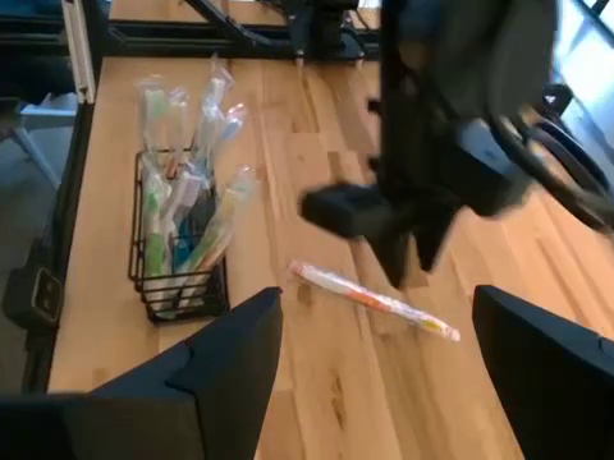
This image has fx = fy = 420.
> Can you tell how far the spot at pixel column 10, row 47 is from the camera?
around 64.7 cm
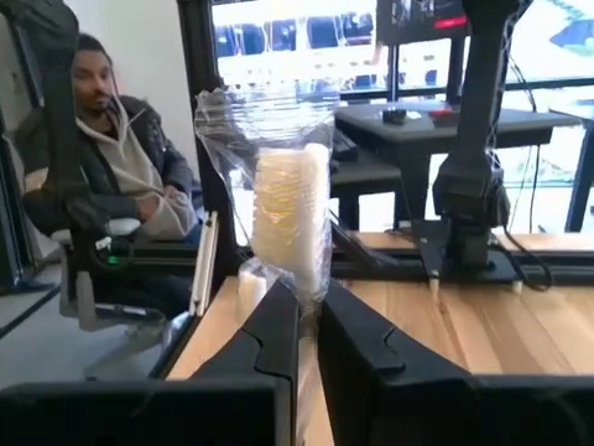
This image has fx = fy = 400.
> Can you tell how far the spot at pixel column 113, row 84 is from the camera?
around 132.6 cm
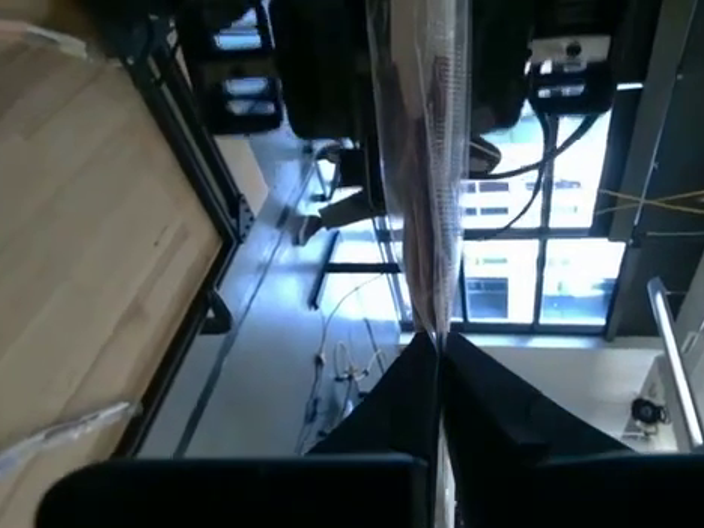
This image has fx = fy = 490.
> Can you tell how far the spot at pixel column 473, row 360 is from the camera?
around 8.7 cm
